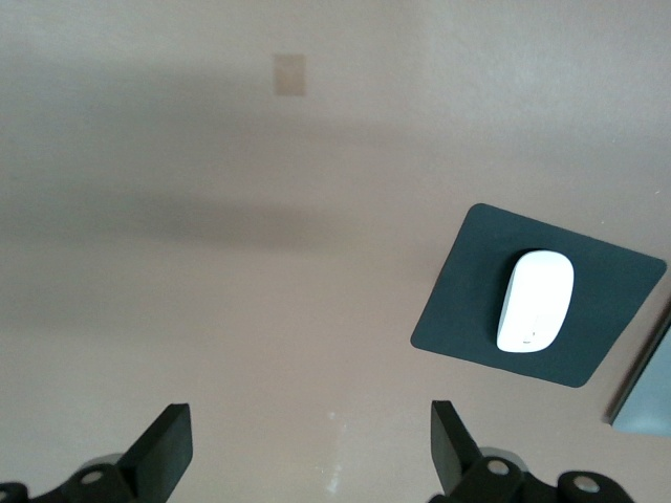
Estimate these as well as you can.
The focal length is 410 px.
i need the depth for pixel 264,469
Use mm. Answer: 492 millimetres
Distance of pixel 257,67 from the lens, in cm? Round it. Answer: 31 centimetres
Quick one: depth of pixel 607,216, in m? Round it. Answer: 0.36 metres
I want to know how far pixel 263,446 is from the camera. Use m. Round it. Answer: 0.48 metres
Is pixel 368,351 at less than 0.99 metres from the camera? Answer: yes
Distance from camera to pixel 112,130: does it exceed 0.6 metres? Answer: no
